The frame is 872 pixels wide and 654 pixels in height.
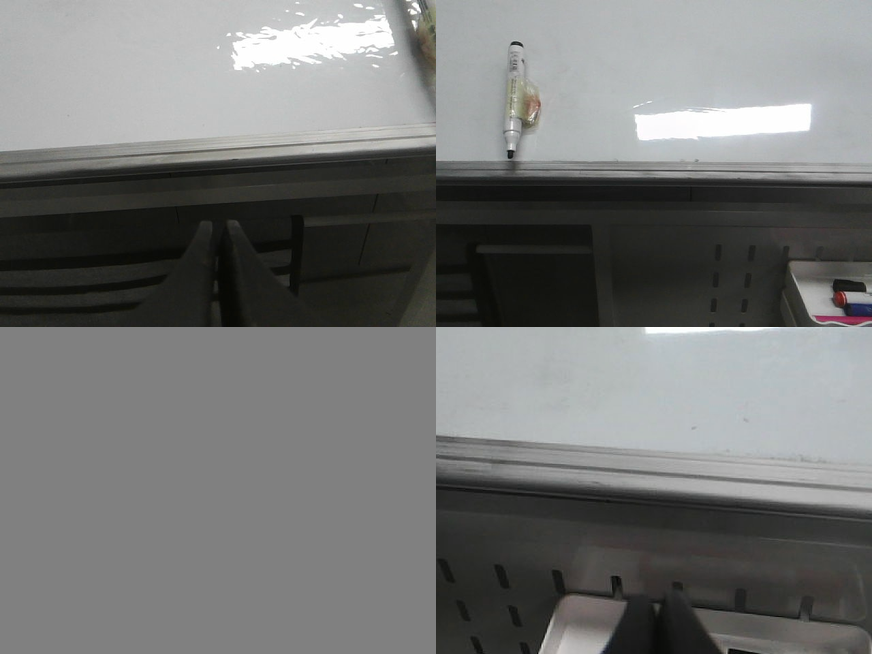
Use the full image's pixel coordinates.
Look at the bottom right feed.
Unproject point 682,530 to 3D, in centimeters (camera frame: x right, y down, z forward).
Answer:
(1.6, 2.2, 29.1)

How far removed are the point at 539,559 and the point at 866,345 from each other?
8.94 inches

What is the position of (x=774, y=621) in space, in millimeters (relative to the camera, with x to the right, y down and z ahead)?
(78, 85, 343)

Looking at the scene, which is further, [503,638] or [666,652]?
[503,638]

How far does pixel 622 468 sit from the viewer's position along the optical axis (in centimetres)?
23.0

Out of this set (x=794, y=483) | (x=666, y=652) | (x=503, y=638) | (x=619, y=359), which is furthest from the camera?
(x=503, y=638)

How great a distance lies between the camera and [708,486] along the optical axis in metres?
0.223

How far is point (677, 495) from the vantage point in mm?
225

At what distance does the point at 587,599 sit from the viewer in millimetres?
356

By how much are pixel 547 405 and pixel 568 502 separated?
0.045m

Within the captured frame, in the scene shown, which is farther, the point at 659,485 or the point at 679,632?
the point at 659,485

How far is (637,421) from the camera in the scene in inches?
9.19

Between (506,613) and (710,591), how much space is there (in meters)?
0.150

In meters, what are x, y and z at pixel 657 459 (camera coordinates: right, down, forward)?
(0.001, -0.014, 0.229)

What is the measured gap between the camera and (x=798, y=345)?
228 mm

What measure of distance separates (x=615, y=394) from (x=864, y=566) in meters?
0.169

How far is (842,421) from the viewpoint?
221 millimetres

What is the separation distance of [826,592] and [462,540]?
0.746ft

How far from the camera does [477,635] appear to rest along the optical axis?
407 mm

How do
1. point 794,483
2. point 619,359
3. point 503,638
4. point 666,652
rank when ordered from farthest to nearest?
1. point 503,638
2. point 619,359
3. point 794,483
4. point 666,652

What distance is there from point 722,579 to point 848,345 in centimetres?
16.2

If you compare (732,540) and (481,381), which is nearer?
(481,381)

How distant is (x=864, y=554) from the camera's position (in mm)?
288
